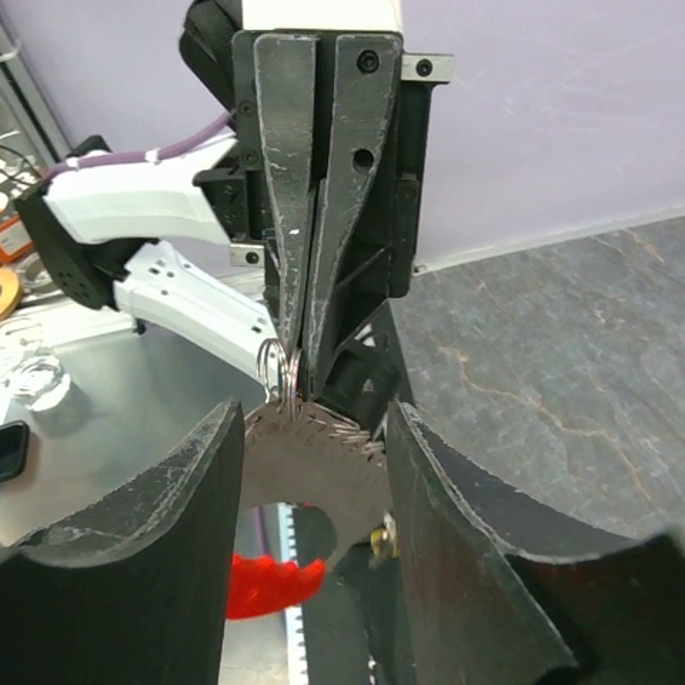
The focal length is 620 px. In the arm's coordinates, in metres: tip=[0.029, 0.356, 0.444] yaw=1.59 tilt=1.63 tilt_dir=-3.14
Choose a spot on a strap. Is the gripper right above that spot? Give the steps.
Strap: pixel (313, 421)
Spot straight below the gripper: below the picture
Gap right in the picture ≈ -0.008 m
Gap up in the picture ≈ 0.024 m
Picture right, in the arm's axes = (cos(yaw), sin(yaw)) = (cos(1.59), sin(1.59)) = (-0.019, 1.000)
Picture up, in the arm's axes = (-sin(yaw), cos(yaw)) = (-1.000, -0.019)
Move = gap right · picture right + gap up · picture up = -0.008 · (-0.019, 1.000) + 0.024 · (-1.000, -0.019) = (-0.024, -0.008) m
New position = tip + move = (0.029, 0.356) + (-0.024, -0.008) = (0.005, 0.348) m
Length of the move = √((-0.024)² + (-0.008)²) = 0.025 m
Lined up (within 0.02 m)? 0.025 ≥ 0.02, so no
